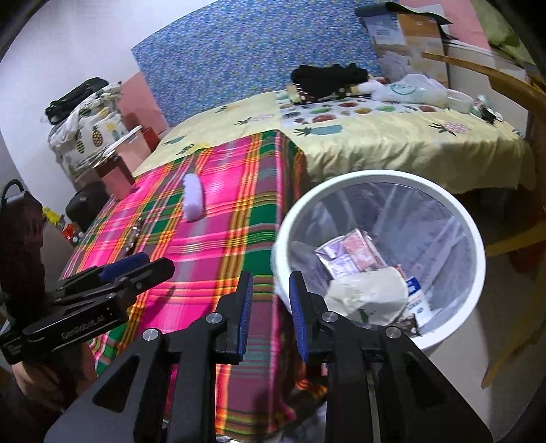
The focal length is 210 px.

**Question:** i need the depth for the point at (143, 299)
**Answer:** 23.0 centimetres

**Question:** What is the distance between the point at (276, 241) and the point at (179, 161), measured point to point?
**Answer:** 45.0 centimetres

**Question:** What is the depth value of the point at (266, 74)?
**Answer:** 113.0 centimetres

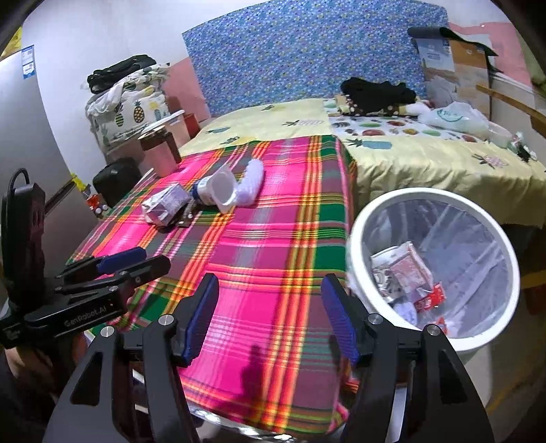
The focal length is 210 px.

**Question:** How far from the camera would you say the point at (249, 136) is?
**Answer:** 89.4 centimetres

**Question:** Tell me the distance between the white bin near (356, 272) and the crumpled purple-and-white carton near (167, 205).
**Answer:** 28.7 centimetres

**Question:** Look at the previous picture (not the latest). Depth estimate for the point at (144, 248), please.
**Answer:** 30.6 centimetres

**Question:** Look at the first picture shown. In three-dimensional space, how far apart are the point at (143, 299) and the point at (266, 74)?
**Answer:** 142.7 centimetres

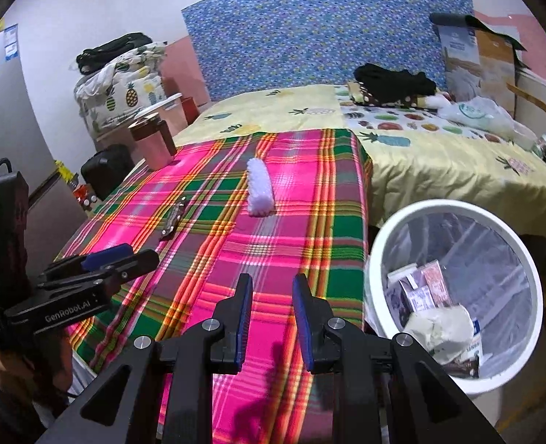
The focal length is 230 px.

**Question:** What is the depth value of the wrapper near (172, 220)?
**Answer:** 31.8 centimetres

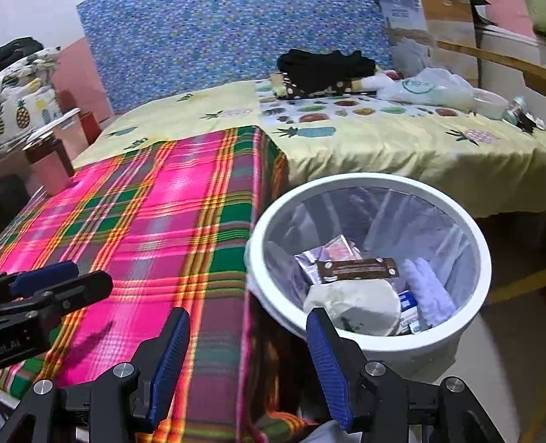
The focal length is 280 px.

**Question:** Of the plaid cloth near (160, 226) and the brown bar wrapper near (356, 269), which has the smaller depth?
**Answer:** the brown bar wrapper

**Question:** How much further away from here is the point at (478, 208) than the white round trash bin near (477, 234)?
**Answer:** 37.2 centimetres

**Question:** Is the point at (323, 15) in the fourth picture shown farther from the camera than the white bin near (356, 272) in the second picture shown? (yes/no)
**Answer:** yes

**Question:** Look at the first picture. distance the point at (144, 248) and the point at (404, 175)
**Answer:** 41.5 centimetres

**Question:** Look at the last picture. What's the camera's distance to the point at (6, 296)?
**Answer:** 12.8 centimetres

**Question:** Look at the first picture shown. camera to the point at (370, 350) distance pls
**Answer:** 6.0 centimetres

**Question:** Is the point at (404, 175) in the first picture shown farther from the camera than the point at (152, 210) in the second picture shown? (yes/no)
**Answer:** no

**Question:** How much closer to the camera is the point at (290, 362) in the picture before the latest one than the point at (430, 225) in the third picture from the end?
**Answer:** 12.4 centimetres

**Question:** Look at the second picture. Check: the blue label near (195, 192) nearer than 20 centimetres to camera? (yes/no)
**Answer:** no

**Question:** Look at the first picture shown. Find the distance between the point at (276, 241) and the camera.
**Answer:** 23.2 centimetres

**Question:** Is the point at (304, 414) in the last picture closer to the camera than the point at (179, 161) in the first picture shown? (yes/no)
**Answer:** yes

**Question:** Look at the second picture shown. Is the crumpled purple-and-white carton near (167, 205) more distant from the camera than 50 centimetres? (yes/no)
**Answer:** no

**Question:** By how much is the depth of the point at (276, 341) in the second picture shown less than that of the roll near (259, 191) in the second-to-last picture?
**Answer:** 12.4 centimetres

